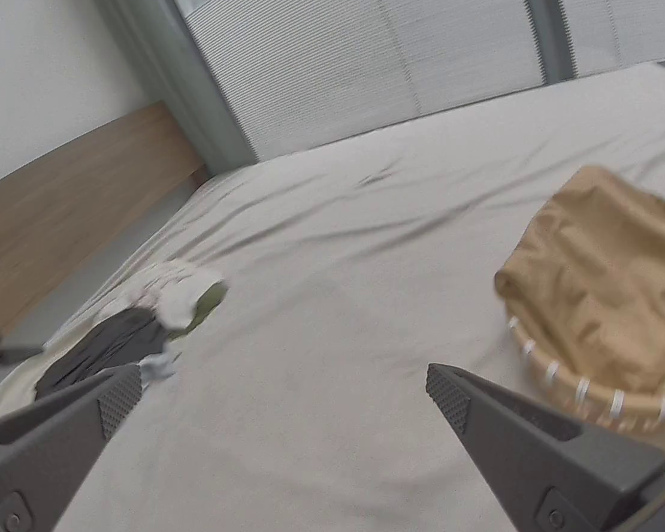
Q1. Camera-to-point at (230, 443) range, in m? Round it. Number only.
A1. 0.36

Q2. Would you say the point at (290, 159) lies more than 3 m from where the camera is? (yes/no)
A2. No

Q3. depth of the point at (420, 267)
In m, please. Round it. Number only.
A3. 0.48

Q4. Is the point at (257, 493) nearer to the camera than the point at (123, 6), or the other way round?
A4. point at (257, 493)

